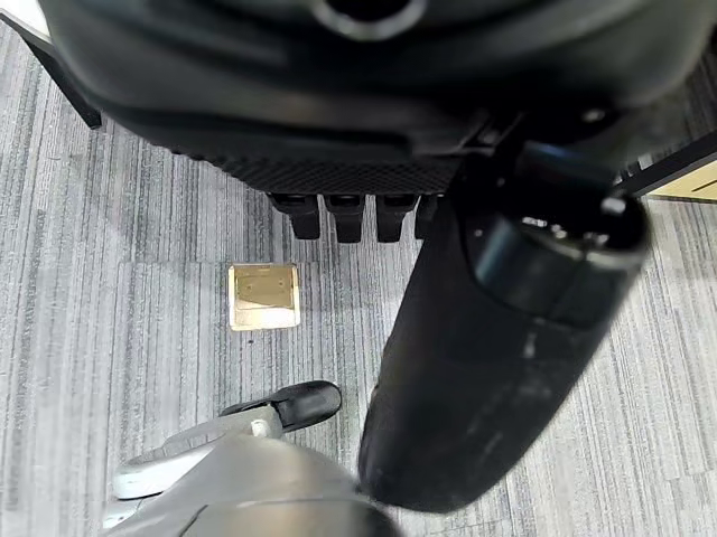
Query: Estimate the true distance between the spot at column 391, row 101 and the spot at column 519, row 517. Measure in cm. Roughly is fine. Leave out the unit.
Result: 79
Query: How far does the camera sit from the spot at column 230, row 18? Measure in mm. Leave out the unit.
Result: 40
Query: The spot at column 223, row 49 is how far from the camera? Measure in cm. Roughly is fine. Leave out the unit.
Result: 4
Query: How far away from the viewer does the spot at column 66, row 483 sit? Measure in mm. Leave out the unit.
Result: 510
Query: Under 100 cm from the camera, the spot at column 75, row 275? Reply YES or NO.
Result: YES
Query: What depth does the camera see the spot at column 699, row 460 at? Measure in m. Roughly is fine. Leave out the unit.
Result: 0.75
